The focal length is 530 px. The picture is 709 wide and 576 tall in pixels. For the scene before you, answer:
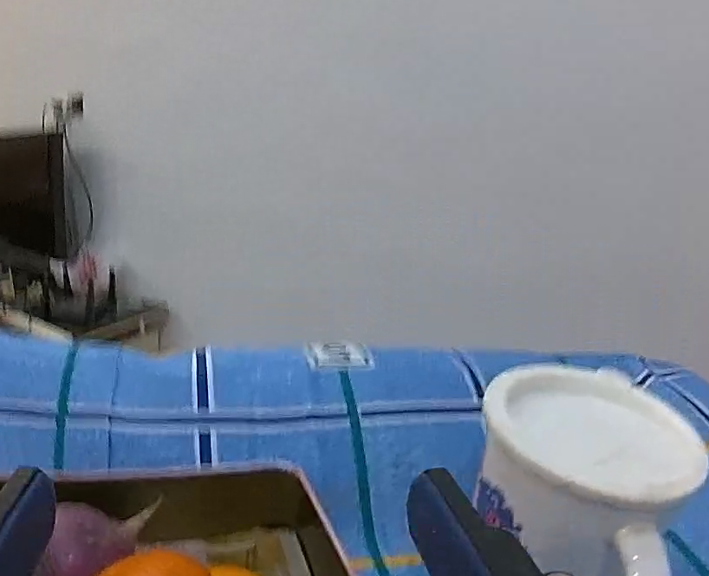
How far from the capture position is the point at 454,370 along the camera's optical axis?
12.21 inches

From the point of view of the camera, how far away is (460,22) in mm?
1015

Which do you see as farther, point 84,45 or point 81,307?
point 84,45

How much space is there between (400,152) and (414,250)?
21.5cm

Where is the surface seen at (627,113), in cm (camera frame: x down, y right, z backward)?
(-34.0, 55.3, -91.1)

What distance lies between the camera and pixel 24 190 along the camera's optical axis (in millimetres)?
1519

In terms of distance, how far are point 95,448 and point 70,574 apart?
0.099 metres

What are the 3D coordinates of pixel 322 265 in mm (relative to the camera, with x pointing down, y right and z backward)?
(-53, -75, -1270)

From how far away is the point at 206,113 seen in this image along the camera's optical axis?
1.328 metres

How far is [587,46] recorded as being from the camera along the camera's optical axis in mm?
917

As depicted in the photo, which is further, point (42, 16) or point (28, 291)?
point (42, 16)

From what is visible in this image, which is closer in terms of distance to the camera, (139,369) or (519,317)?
(139,369)

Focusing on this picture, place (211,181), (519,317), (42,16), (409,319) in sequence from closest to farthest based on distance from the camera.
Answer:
(519,317) → (409,319) → (211,181) → (42,16)

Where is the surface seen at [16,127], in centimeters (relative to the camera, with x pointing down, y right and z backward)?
(-65.9, -126.0, -169.2)

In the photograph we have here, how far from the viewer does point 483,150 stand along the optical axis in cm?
106.1

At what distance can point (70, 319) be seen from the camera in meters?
1.239

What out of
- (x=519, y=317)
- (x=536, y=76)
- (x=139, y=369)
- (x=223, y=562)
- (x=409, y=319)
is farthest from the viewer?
(x=409, y=319)

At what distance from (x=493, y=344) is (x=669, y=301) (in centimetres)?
40.1

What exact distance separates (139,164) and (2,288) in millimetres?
619

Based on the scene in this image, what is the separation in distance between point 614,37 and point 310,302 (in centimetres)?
93.5

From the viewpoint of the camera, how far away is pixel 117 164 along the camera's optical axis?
4.888 ft

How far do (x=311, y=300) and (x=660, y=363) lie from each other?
1.008 m

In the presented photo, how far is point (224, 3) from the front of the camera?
1234mm
